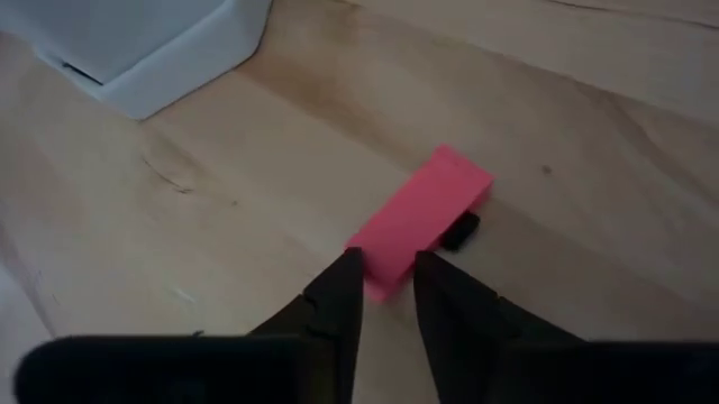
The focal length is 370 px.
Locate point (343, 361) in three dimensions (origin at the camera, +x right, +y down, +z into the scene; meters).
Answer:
(-0.003, 0.028, 0.065)

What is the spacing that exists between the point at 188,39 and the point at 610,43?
13.3 centimetres

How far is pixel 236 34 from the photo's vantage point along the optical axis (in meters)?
0.13

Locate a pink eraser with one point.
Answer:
[418,217]

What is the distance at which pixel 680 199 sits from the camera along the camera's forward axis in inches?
3.06

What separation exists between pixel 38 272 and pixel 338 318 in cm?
12.5

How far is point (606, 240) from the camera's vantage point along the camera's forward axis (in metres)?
0.08

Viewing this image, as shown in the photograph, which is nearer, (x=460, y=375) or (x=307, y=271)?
(x=460, y=375)

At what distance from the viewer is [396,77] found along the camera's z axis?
106 millimetres

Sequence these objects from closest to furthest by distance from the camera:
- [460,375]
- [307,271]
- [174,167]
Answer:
1. [460,375]
2. [307,271]
3. [174,167]

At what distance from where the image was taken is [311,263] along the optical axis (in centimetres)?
9.9

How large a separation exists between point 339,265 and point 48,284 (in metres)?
0.11

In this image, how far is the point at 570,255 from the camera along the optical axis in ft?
0.27

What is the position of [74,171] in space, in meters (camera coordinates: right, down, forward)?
(-0.107, -0.013, 0.133)

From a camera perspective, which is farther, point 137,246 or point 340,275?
point 137,246

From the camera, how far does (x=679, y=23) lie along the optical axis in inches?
3.40

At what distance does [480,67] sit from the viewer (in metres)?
0.10

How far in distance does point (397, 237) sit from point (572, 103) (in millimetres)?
54
